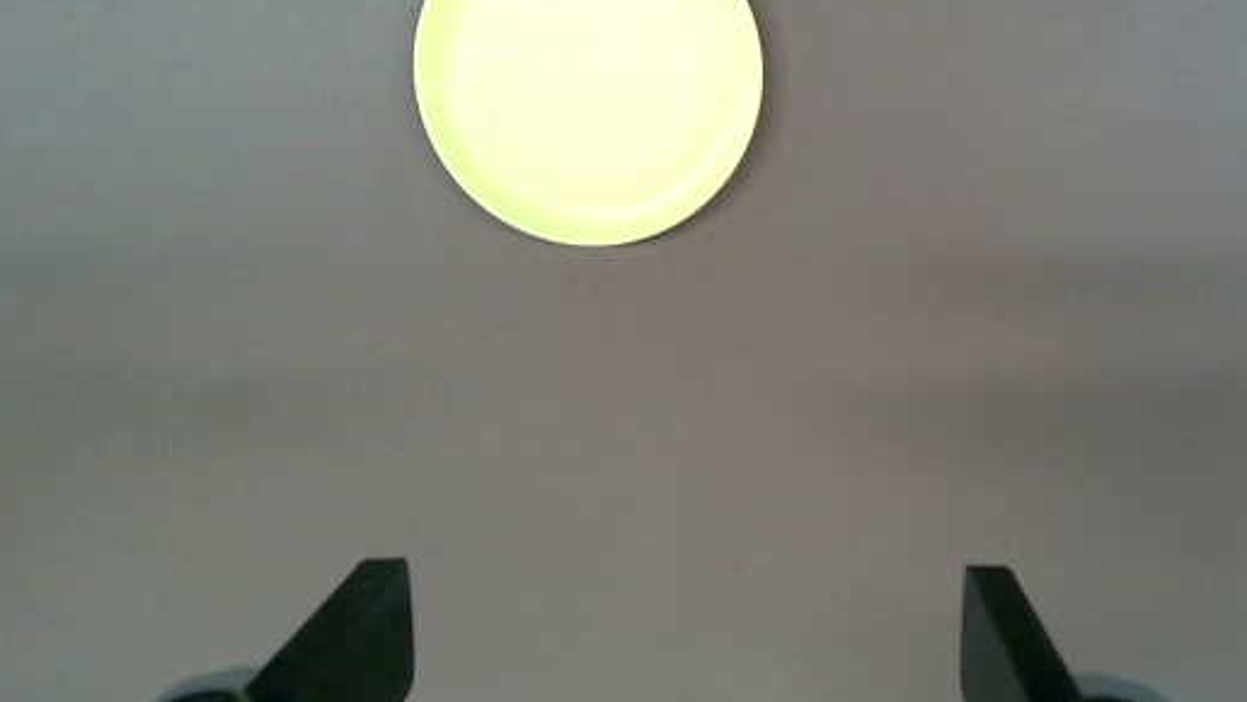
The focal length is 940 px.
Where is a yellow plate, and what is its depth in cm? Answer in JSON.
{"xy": [589, 64], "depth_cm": 50.8}
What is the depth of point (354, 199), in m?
0.526
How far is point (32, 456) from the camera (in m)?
0.553
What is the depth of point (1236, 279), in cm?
53.4
